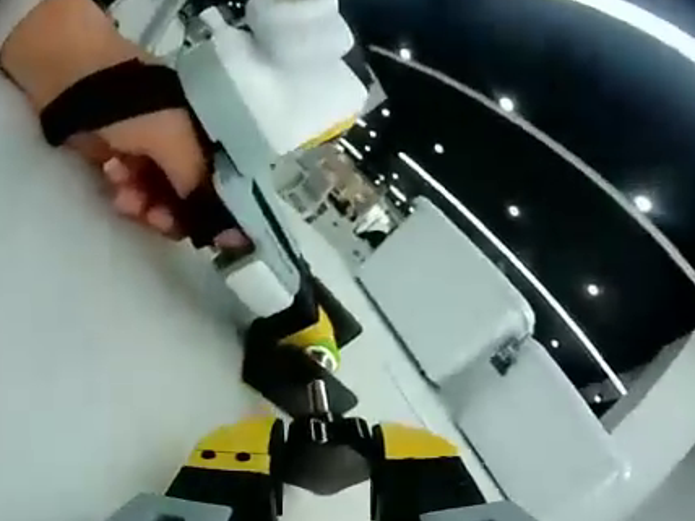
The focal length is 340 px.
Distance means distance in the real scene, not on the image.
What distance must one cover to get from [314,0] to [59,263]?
0.14 meters

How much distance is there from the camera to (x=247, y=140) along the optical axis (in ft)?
0.40

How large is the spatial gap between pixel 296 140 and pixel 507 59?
335.2 cm

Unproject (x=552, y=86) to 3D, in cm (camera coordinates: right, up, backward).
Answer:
(181.2, 149.7, -230.9)

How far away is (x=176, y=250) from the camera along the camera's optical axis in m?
0.18

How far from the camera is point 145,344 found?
10.9 cm

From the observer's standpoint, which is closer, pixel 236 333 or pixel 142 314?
pixel 142 314

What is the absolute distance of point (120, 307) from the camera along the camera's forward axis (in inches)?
4.26

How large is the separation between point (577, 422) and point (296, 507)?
65.3 centimetres

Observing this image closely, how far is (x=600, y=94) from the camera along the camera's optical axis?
1.92 metres

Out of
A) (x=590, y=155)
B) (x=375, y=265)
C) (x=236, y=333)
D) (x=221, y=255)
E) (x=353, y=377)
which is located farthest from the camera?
(x=590, y=155)

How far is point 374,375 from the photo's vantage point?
1.245ft

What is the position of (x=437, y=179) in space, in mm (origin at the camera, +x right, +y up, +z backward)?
(1330, 1185, -4811)

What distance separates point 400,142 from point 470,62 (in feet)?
6.30

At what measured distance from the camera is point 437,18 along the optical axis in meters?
2.75

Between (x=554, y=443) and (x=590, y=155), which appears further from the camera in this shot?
(x=590, y=155)

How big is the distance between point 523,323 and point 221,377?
70.1 cm

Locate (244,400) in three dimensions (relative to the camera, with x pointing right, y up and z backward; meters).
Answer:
(-0.046, -0.063, -0.141)

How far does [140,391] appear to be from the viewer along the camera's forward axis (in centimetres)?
9.1

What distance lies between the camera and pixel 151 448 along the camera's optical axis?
0.257ft

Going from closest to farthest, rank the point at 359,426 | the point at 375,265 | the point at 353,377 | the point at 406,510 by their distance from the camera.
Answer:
the point at 406,510 → the point at 359,426 → the point at 353,377 → the point at 375,265

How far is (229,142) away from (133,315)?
78 millimetres

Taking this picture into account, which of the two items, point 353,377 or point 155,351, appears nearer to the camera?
point 155,351
